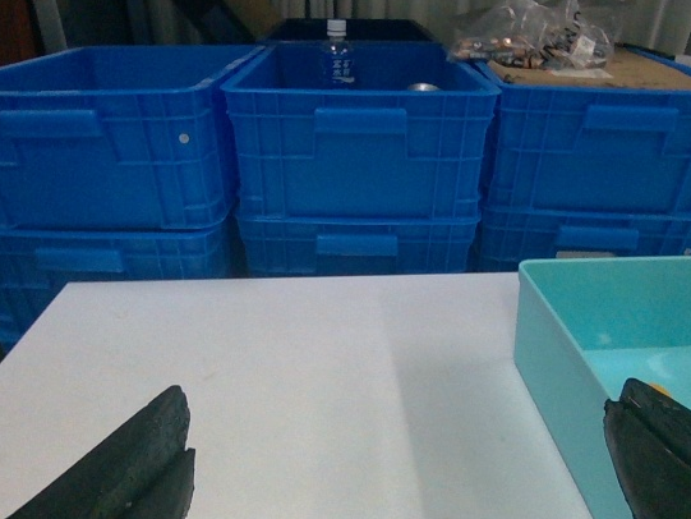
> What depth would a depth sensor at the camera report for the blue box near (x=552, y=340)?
388 millimeters
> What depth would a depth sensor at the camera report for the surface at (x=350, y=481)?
373 millimeters
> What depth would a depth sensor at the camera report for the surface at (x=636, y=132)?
627 millimeters
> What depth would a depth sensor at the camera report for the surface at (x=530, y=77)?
726 millimeters
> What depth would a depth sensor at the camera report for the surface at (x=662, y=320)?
484 millimeters
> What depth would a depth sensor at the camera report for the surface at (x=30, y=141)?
566 millimeters
